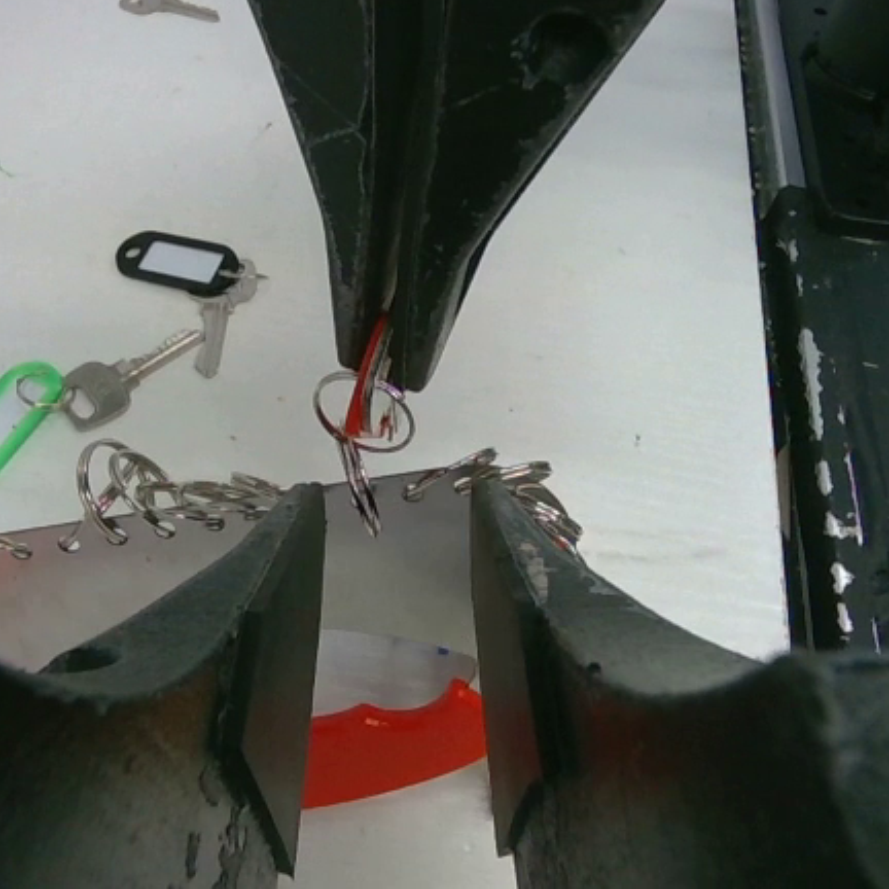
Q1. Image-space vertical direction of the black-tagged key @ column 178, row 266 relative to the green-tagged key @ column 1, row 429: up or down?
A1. up

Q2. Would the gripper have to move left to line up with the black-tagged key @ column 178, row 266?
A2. yes

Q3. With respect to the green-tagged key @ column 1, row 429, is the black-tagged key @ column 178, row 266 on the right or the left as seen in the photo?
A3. right

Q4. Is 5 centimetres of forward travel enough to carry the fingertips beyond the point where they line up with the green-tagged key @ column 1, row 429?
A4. no

